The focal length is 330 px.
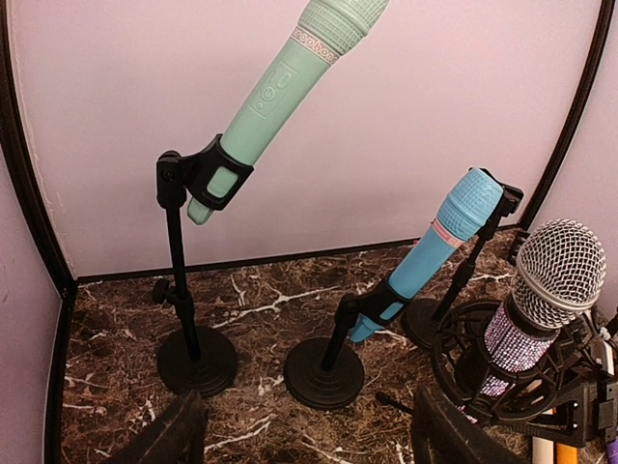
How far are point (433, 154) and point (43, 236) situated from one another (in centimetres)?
71.8

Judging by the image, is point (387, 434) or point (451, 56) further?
point (451, 56)

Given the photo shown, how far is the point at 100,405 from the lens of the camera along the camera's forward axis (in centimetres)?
34.0

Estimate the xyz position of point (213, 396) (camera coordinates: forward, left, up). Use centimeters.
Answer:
(38.5, 11.3, -21.2)

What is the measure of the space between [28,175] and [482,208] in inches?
22.47

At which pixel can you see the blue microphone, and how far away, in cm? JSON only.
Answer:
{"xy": [435, 250], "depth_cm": 29.2}

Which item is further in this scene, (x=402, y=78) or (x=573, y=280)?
(x=402, y=78)

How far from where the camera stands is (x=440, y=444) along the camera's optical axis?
7.2 centimetres

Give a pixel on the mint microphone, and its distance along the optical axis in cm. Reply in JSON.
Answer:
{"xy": [279, 83], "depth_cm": 20.0}

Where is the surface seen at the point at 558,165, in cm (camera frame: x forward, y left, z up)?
(74.1, -74.3, 19.4)

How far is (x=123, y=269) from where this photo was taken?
546mm

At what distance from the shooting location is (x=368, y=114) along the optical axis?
513mm

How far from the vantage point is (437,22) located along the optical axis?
437 mm

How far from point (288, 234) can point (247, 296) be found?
0.147m

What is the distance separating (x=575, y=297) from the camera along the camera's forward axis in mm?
124

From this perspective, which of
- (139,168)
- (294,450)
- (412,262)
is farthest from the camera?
(139,168)

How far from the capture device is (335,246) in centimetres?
67.6

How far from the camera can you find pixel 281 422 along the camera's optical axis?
37.1 cm

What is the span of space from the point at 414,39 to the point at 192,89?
350mm
